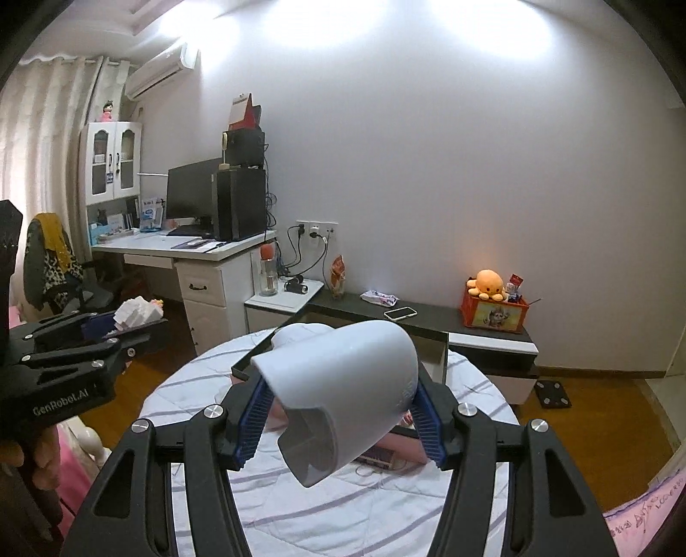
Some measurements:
Depth of point (281, 244) from the viewer?

150.8 centimetres.

At what distance from the camera does the white plug adapter located at (343, 390) appear?

8.0 centimetres.

If I'm looking through this camera, how far away is the bed located at (365, 514)?

19.7 centimetres.

Work out how far point (472, 369) is from the camera's viewpoint.

41.8 centimetres.

From this vantage point, how far off is point (537, 235)?

109.7 centimetres.

